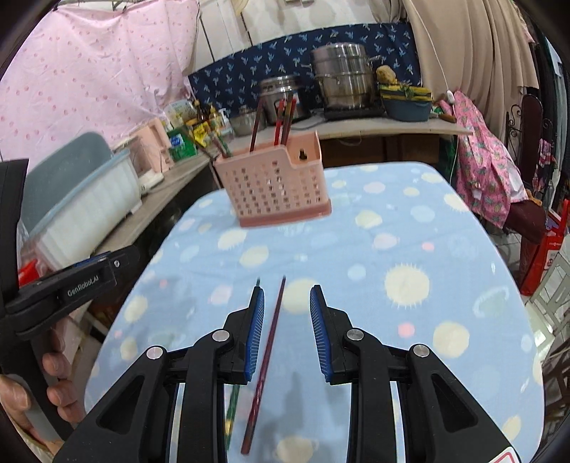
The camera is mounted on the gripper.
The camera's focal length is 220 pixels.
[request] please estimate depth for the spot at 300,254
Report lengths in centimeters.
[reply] roughly 34.1 centimeters
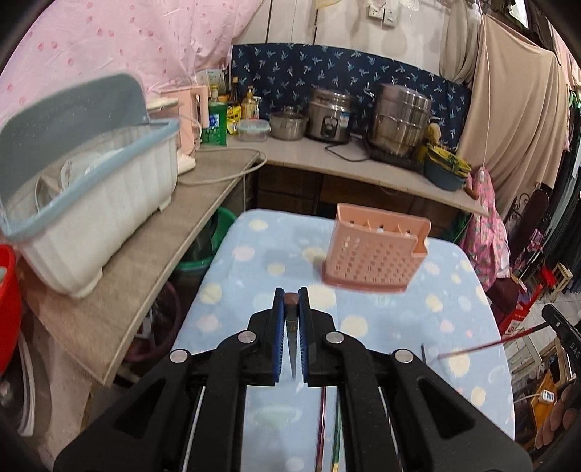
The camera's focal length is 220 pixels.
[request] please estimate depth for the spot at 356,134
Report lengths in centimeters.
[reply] roughly 121.8 centimeters
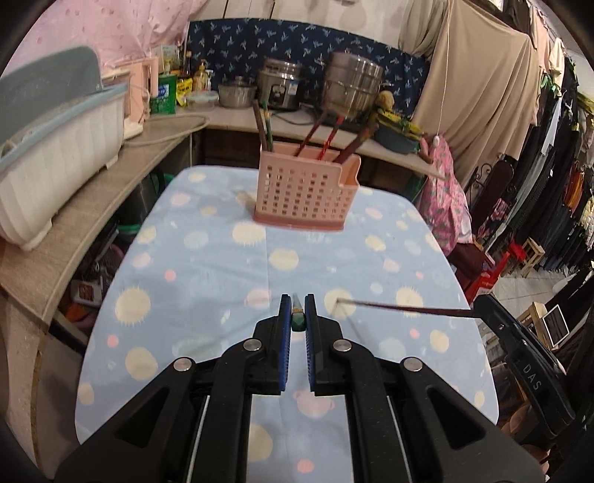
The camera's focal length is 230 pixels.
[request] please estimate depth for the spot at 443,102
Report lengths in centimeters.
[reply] roughly 96.3 centimeters
